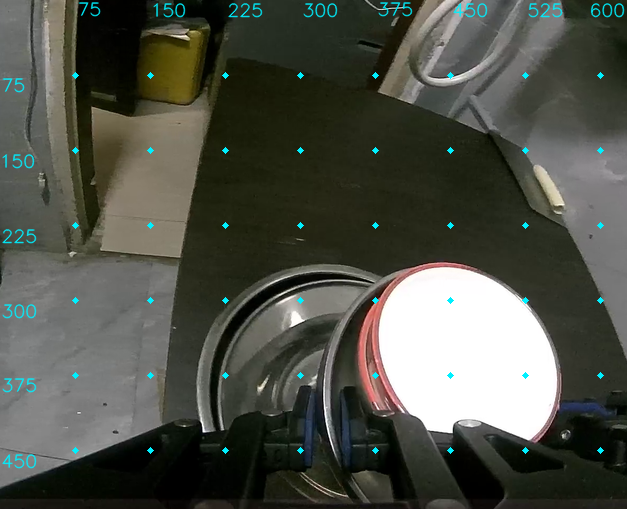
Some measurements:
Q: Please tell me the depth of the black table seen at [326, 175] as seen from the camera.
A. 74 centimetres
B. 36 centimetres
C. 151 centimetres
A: B
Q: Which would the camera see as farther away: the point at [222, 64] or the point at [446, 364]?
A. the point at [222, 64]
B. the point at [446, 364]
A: A
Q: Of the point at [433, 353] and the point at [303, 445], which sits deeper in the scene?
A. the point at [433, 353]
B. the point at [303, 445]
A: A
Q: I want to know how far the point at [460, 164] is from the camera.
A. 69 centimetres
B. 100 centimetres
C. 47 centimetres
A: C
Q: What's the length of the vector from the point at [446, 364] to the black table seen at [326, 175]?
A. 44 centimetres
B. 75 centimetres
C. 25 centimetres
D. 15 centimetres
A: C
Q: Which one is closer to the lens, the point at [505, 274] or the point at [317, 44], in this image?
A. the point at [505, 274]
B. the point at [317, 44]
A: A
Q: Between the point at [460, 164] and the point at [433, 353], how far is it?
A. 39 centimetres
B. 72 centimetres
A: A
